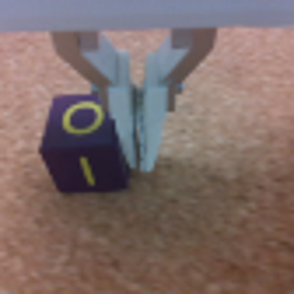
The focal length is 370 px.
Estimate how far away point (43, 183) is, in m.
0.187
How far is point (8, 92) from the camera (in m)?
0.236
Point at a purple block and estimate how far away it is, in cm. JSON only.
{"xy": [82, 152], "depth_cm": 16.8}
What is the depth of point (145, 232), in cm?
16.5
